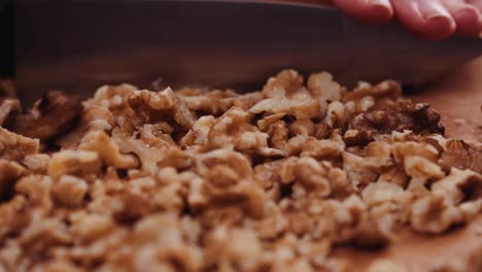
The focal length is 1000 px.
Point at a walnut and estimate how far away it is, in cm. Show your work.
Location: (400, 120)
Opposite edges: (351, 121), (439, 119)
Span in pixels = sqrt((439 - 351)**2 + (121 - 119)**2) = 88 px
True span ~ 2.4 cm
Depth = focal length * true span / span in pixels = 1000 * 2.4 / 88 = 27.3 cm
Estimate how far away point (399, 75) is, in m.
0.315
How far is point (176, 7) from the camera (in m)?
0.301
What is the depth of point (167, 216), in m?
0.217
